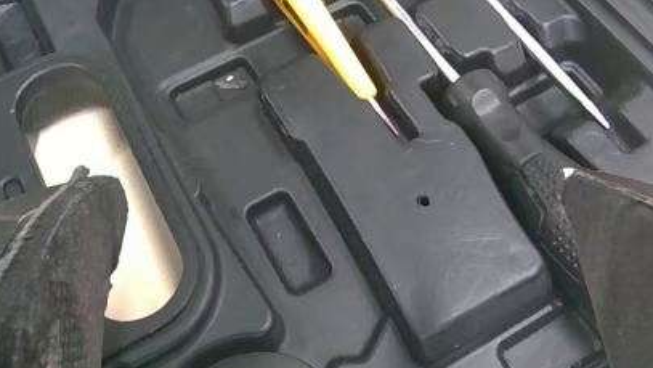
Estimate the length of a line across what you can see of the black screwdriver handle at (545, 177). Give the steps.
Actual span ~ 1.9 cm
Opposite edges: (509, 202), (569, 162)
Span in pixels = sqrt((569 - 509)**2 + (202 - 162)**2) = 72 px
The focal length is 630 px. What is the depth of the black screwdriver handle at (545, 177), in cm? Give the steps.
Depth = focal length * actual span / span in pixels = 630 * 1.9 / 72 = 16.6 cm
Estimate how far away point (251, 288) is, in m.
0.16
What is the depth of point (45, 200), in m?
0.08
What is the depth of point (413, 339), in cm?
15.1
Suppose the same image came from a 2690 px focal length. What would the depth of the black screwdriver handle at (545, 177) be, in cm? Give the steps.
Depth = focal length * actual span / span in pixels = 2690 * 1.9 / 72 = 71.0 cm
